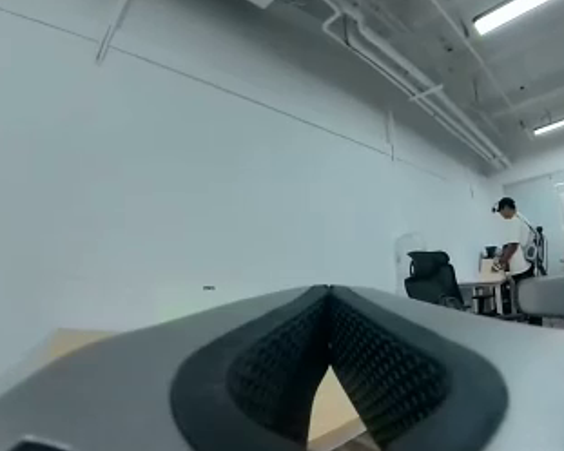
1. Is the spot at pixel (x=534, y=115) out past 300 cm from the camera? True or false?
true
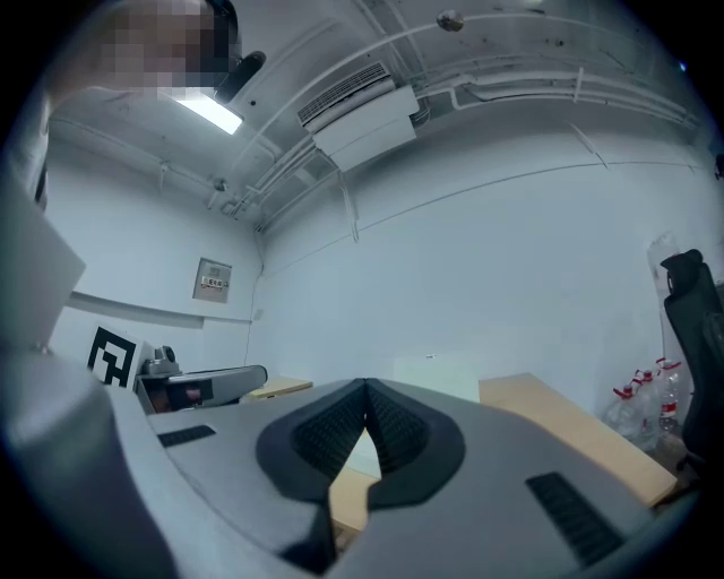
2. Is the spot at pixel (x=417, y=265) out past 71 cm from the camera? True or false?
true
